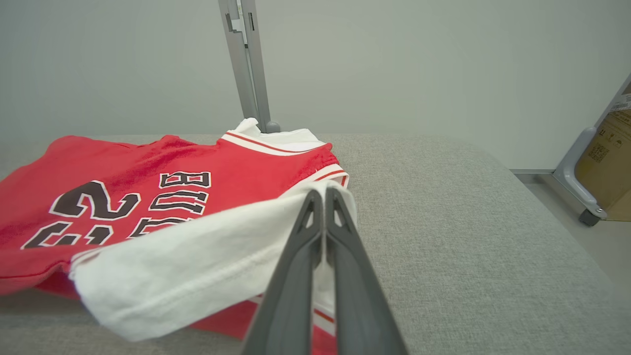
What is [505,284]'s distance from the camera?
0.19m

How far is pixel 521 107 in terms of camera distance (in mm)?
647

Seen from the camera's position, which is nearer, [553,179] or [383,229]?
[383,229]

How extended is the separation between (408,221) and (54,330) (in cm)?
28.5

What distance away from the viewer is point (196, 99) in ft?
1.93

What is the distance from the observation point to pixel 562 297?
0.601 ft

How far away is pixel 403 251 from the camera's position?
0.681 feet

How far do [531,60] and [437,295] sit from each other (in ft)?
2.25

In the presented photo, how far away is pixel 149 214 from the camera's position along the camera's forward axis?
220 mm

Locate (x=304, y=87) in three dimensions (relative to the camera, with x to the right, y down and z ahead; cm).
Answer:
(-2.7, -21.2, 58.3)

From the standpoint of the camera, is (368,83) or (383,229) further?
(368,83)

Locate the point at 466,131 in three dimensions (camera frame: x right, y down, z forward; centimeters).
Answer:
(42.6, -12.4, 68.4)

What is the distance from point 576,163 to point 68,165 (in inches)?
51.00

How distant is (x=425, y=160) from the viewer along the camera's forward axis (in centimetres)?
31.6

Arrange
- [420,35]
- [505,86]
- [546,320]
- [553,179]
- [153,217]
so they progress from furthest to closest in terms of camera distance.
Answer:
[553,179]
[505,86]
[420,35]
[153,217]
[546,320]

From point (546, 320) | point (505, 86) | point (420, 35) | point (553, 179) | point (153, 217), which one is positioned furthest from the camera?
point (553, 179)

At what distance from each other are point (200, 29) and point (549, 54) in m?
0.81

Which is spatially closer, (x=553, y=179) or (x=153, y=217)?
(x=153, y=217)

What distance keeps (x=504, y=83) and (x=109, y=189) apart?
81.3 cm

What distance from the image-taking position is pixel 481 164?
315mm

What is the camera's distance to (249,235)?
0.12m

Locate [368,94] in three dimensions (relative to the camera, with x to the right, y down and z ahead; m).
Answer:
(0.132, -0.200, 0.603)

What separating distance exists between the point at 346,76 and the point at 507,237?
466mm
